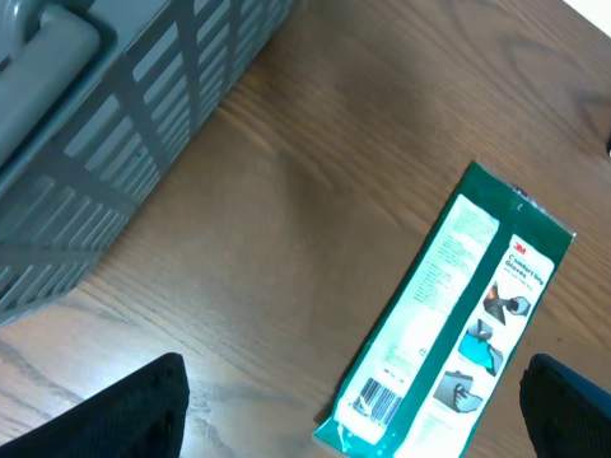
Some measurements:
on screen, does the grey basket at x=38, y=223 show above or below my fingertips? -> above
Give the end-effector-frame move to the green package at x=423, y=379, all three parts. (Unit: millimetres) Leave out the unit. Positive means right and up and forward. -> (+60, -214, +205)
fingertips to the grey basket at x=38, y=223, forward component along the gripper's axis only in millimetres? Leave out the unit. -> 67
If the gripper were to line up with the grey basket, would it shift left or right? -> left
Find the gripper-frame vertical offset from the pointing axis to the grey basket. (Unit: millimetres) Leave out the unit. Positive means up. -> +7
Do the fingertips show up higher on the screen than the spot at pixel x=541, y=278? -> no
